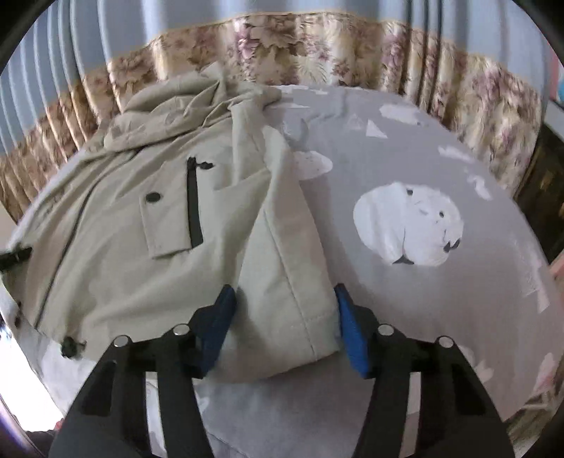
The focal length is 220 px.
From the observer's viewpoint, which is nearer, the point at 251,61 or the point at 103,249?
the point at 103,249

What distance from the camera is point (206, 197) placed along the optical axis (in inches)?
6.58

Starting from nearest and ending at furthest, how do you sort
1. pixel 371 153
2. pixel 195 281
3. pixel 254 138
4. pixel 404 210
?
pixel 195 281
pixel 404 210
pixel 254 138
pixel 371 153

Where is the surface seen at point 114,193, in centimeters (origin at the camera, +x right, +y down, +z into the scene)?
(-19.1, -4.3, 19.0)

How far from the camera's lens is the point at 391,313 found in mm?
113

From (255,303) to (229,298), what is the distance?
1.3 cm

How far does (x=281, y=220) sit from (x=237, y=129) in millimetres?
150

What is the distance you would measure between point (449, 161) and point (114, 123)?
58.7cm

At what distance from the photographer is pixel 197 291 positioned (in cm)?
12.2

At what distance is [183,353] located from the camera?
0.206ft

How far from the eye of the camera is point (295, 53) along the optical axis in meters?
0.50

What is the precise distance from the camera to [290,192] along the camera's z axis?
0.487 feet

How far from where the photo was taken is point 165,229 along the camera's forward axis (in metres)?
0.15

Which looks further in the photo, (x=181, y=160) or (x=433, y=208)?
(x=181, y=160)

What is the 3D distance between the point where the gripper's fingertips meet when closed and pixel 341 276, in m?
0.04

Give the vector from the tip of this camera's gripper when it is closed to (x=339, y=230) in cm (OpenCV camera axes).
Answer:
(4.2, -3.7, 2.8)

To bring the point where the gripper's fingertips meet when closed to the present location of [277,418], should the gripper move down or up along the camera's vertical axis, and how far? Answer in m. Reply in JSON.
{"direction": "down", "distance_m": 0.058}

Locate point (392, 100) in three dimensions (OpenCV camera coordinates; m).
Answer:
(0.272, -0.323, 0.415)

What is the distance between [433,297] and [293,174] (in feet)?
0.45

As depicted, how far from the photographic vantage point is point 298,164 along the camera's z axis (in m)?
0.22

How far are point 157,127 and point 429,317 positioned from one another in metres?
0.39

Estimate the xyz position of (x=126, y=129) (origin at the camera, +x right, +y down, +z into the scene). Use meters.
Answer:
(-0.279, -0.183, 0.283)

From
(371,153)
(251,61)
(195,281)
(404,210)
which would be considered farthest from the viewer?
(251,61)

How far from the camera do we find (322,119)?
0.31 m

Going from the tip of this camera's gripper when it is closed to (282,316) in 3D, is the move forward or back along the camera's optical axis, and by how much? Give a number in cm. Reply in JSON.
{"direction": "back", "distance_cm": 3.1}

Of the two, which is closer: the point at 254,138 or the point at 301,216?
the point at 301,216

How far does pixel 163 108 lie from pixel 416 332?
451 millimetres
